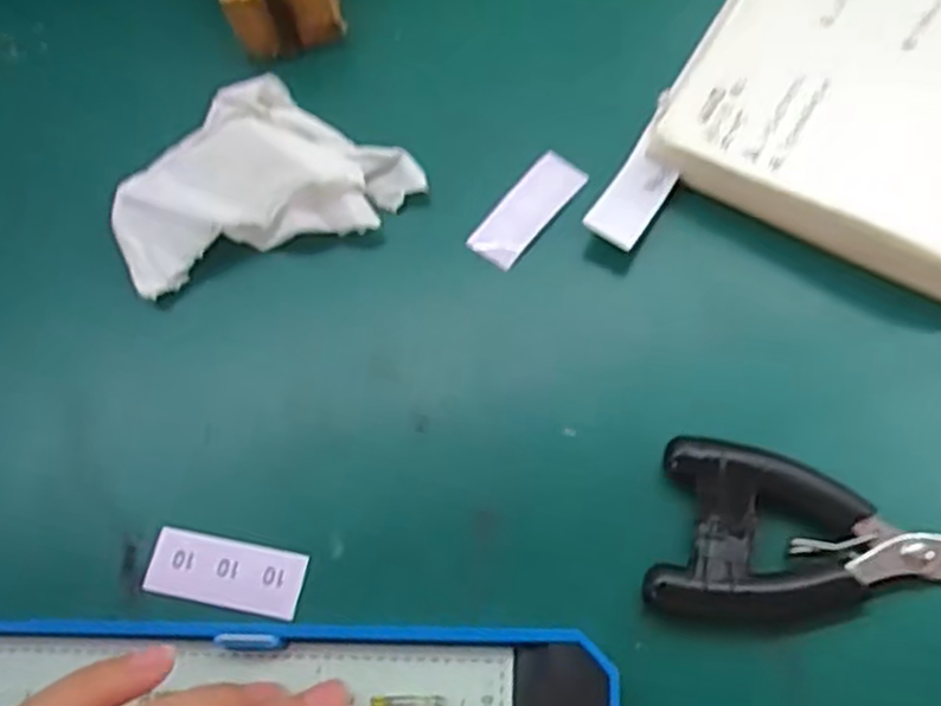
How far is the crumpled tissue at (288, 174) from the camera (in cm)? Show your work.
Endpoints: (118, 246), (410, 154)
Real size ≈ 10.6 cm
Apparent size = √((410 − 118)² + (246 − 154)²) = 306 px
Focal length ≈ 880 px
Distance = focal length × real size ÷ apparent size = 880 × 10.6 ÷ 306 = 30.5 cm
